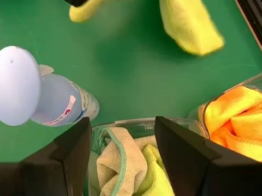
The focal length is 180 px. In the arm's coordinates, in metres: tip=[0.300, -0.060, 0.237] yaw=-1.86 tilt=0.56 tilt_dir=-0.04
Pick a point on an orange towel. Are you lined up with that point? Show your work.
Orange towel: at (242, 120)
Spot straight below the gripper: (128, 129)
Error right in the image ≈ 0.156 m
Error up in the image ≈ 0.013 m
Image right, in the arm's axes = (cos(yaw), sin(yaw)) = (cos(-1.86), sin(-1.86)) = (-0.285, -0.958)
Image up, in the arm's axes = (-sin(yaw), cos(yaw)) = (0.958, -0.285)
Move = error right × image right + error up × image up = 0.156 × (-0.285, -0.958) + 0.013 × (0.958, -0.285) = (-0.032, -0.153) m
New position = tip + move = (0.300, -0.060) + (-0.032, -0.153) = (0.268, -0.213) m
Distance to move = √((-0.032)² + (-0.153)²) = 0.156 m
Lined up (within 0.02 m)? 0.156 ≥ 0.02, so no
